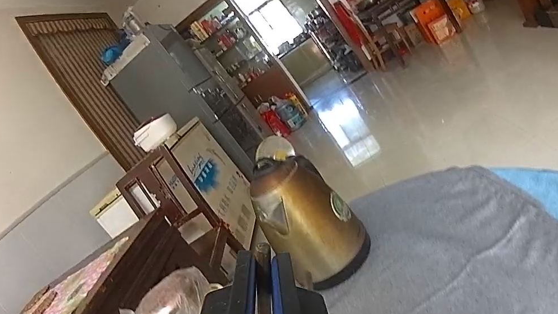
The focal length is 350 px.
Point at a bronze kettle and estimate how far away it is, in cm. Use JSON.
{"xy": [305, 220], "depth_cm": 52.5}
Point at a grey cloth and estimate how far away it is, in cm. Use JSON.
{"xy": [471, 269], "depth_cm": 38.3}
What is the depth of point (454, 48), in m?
2.954
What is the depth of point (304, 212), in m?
0.525
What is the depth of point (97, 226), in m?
2.035
